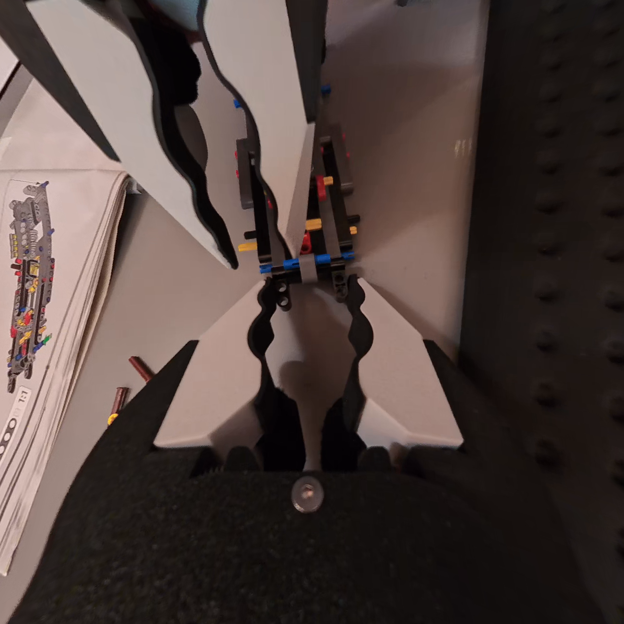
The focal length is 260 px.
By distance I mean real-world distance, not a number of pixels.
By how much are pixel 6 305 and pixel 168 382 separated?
0.230 meters

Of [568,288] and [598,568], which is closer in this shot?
[598,568]

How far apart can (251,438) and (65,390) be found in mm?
178

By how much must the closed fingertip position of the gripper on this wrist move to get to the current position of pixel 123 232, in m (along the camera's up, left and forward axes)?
(0.047, 0.146, 0.049)

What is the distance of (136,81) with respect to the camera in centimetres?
8.3

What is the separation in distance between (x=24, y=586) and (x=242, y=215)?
0.818ft

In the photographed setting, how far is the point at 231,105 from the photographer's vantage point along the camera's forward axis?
0.213m

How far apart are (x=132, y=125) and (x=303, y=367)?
0.125 m

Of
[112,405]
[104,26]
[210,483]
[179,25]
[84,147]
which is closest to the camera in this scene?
[210,483]

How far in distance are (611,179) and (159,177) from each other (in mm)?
196

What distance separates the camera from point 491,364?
113 millimetres

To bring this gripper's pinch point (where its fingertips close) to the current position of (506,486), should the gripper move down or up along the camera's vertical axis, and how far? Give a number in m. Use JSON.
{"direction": "down", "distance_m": 0.051}

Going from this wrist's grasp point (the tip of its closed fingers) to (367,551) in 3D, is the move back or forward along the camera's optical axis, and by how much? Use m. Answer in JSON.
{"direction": "back", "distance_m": 0.110}

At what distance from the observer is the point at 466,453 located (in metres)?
0.060

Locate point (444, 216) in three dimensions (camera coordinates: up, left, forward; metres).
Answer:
(0.056, -0.077, 0.152)

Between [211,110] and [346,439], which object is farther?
[211,110]

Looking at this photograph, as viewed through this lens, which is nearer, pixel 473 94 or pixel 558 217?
pixel 558 217

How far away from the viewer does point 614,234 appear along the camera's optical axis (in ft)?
0.368

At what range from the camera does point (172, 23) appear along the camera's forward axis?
0.099m

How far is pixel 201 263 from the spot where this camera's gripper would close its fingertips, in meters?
0.083

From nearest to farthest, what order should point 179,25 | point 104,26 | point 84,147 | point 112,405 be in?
point 104,26 → point 179,25 → point 112,405 → point 84,147

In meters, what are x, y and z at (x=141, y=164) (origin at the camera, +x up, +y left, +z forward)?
(0.057, 0.065, 0.101)

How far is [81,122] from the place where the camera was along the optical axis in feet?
0.298

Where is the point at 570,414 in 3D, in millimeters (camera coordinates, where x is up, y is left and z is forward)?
(-39, -98, 100)

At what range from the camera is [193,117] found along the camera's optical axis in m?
0.132

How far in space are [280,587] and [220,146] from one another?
0.806ft

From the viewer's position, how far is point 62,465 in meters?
0.161
